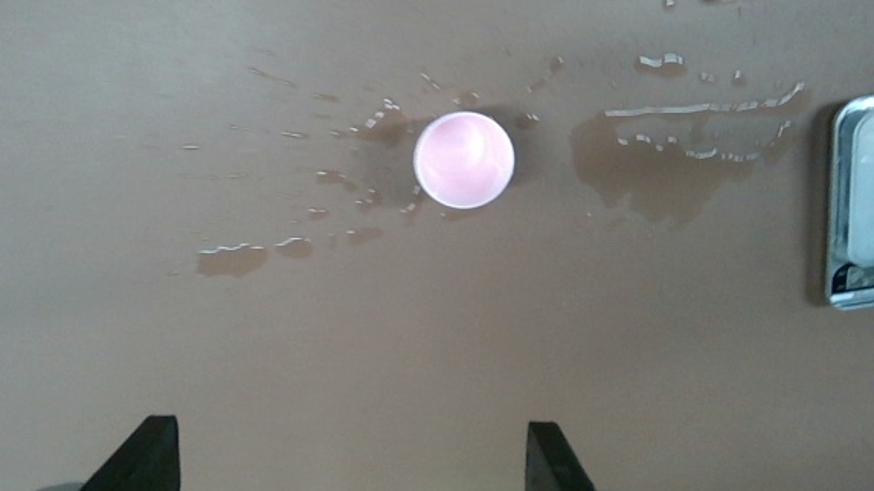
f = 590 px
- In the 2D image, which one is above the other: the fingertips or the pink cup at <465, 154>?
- the pink cup at <465, 154>
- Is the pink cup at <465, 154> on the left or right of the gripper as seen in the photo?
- right
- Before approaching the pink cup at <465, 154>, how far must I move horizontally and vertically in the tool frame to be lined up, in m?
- 0.071 meters to the right, 0.096 meters up
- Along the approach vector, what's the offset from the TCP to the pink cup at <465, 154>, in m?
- 0.329 meters
